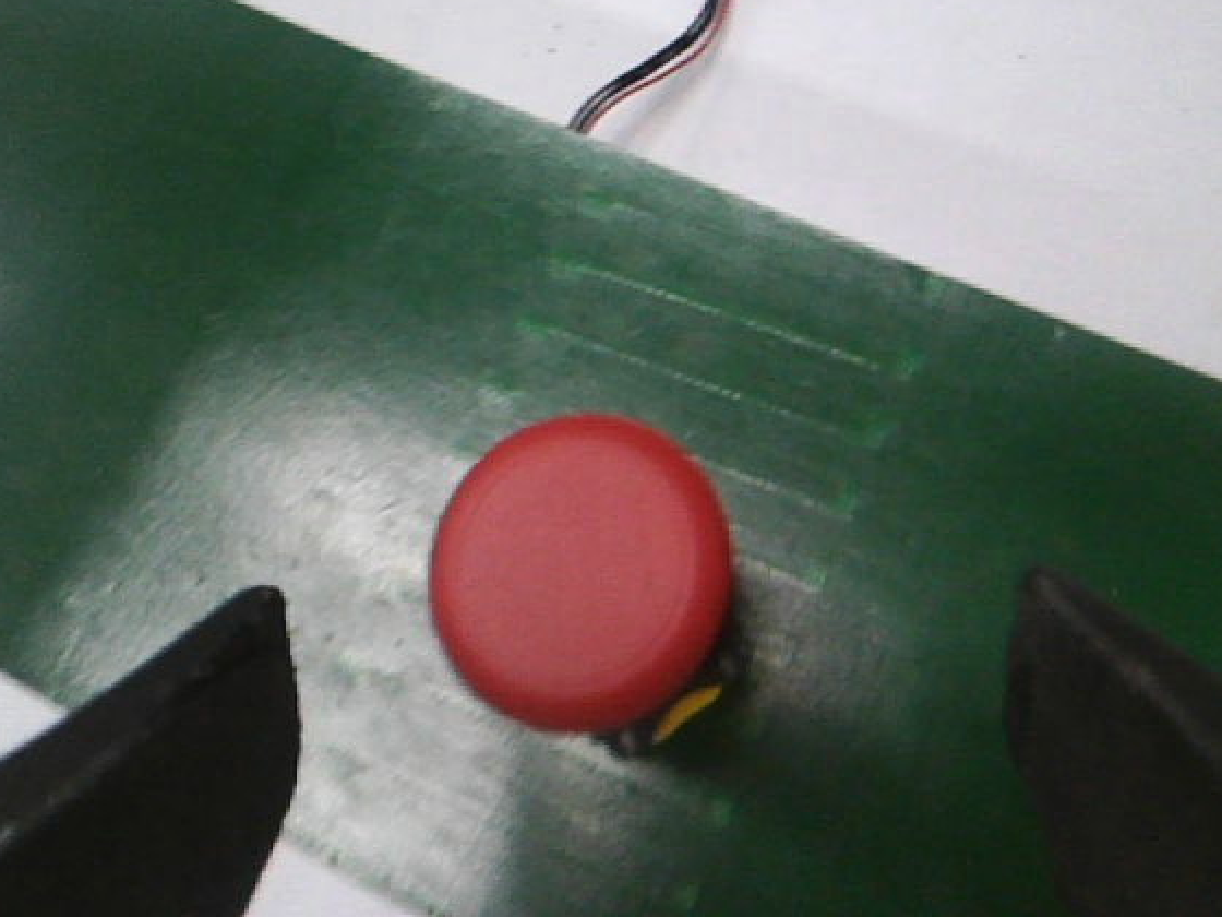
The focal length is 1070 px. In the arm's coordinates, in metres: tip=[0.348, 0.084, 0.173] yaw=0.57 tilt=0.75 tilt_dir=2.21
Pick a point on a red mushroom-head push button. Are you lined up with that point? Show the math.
Red mushroom-head push button: pixel (581, 568)
Spot straight below the gripper: (684, 682)
Error right in the picture ≈ -0.013 m
Error up in the picture ≈ 0.014 m
Picture right, in the arm's axes = (cos(yaw), sin(yaw)) = (cos(0.57), sin(0.57)) = (0.842, 0.540)
Picture up, in the arm's axes = (-sin(yaw), cos(yaw)) = (-0.540, 0.842)
Move = error right × picture right + error up × picture up = -0.013 × (0.842, 0.540) + 0.014 × (-0.540, 0.842) = (-0.019, 0.005) m
New position = tip + move = (0.348, 0.084) + (-0.019, 0.005) = (0.329, 0.089) m
Length of the move = √((-0.019)² + 0.005²) = 0.01965 m
Lined up (within 0.02 m)? 0.01965 < 0.02, so yes
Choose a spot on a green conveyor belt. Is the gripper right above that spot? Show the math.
Green conveyor belt: pixel (219, 263)
Spot straight below the gripper: (684, 682)
Error right in the picture ≈ -0.102 m
Error up in the picture ≈ 0.098 m
Picture right, in the arm's axes = (cos(yaw), sin(yaw)) = (cos(0.57), sin(0.57)) = (0.842, 0.540)
Picture up, in the arm's axes = (-sin(yaw), cos(yaw)) = (-0.540, 0.842)
Move = error right × picture right + error up × picture up = -0.102 × (0.842, 0.540) + 0.098 × (-0.540, 0.842) = (-0.139, 0.027) m
New position = tip + move = (0.348, 0.084) + (-0.139, 0.027) = (0.209, 0.111) m
Length of the move = √((-0.139)² + 0.027²) = 0.142 m
Lined up (within 0.02 m)? 0.142 ≥ 0.02, so no
